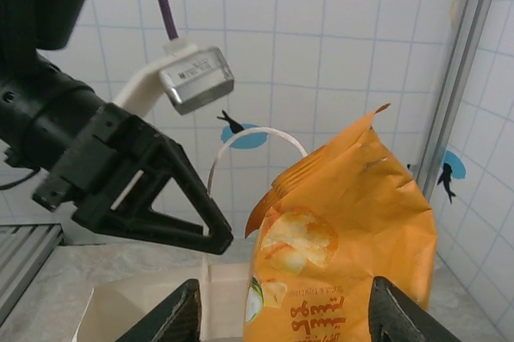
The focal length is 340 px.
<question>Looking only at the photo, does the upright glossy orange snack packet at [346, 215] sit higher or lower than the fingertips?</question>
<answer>higher</answer>
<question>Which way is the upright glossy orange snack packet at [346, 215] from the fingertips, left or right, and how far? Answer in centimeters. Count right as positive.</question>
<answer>2.1</answer>
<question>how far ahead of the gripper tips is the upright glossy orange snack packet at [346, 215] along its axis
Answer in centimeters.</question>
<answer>3.0</answer>
